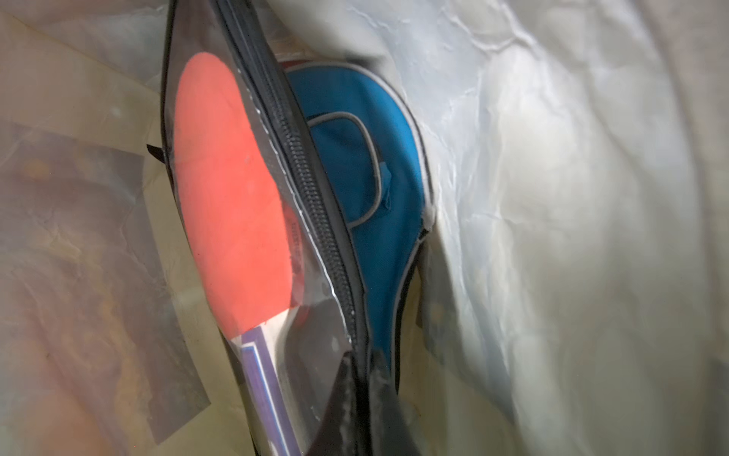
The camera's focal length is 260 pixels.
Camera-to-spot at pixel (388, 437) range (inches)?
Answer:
About 2.5 inches from the camera.
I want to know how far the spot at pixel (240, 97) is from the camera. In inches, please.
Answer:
Its depth is about 3.8 inches.
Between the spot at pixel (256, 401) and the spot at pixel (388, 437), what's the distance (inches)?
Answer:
About 3.7 inches.
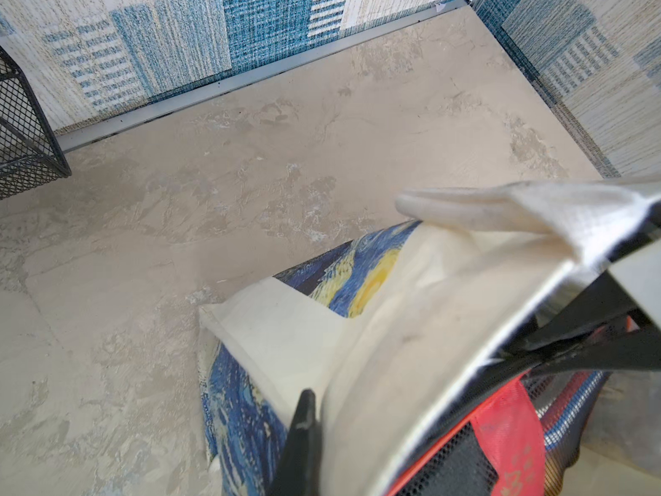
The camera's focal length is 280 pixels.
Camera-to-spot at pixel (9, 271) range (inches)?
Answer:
About 11.6 inches from the camera.
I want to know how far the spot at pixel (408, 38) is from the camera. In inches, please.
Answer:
Its depth is about 19.9 inches.
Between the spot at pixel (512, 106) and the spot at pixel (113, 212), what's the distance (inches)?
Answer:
About 25.8 inches.
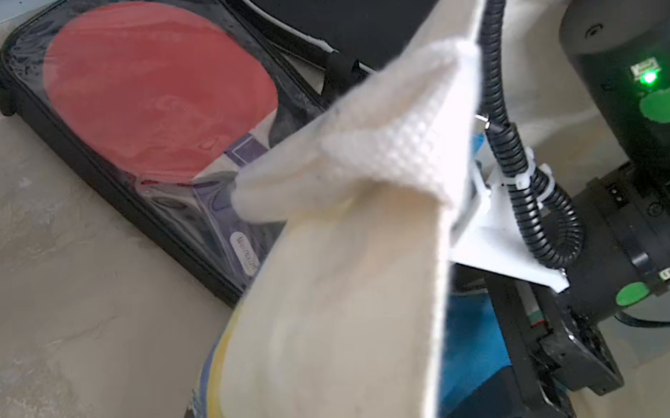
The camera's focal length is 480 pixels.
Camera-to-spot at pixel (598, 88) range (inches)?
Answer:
About 5.8 inches from the camera.
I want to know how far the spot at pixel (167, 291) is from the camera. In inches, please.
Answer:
Its depth is about 13.4 inches.
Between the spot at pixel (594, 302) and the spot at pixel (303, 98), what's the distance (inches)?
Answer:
About 11.5 inches.
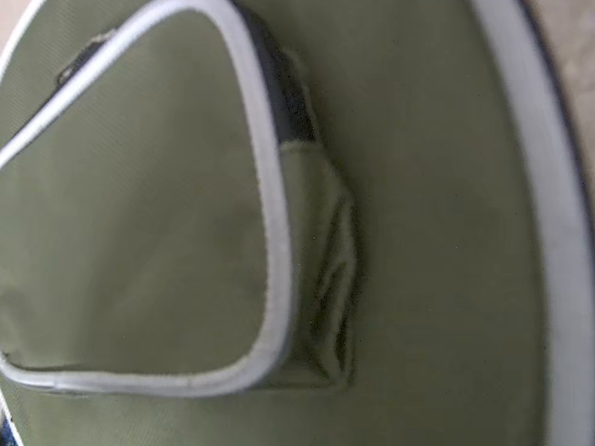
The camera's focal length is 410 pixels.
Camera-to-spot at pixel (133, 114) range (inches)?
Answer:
About 3.8 inches from the camera.
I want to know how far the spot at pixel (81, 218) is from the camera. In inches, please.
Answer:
Its depth is about 4.3 inches.
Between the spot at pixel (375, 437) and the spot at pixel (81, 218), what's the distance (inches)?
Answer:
About 3.5 inches.
